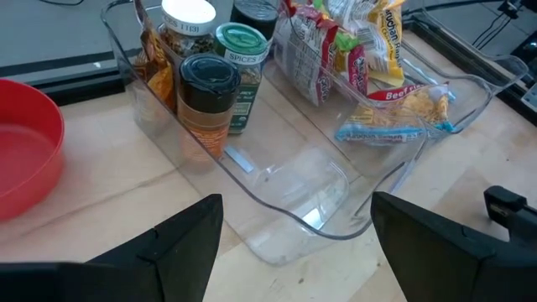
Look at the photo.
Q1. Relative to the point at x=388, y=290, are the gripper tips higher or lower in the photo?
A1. higher

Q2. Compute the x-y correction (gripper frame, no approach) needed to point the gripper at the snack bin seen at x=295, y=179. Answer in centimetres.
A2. 1.7 right and 7.3 down

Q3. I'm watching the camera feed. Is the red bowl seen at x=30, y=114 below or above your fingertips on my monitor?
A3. above

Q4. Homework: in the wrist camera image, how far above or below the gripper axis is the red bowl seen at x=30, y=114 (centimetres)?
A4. 0.9 up

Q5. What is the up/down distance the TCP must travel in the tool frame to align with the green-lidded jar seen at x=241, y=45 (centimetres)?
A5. 6.3 up

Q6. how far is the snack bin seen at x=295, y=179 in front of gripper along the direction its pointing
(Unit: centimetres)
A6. 17.5

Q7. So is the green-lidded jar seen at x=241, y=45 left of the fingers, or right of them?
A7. left

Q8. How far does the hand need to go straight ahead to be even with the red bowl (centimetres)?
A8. 12.9

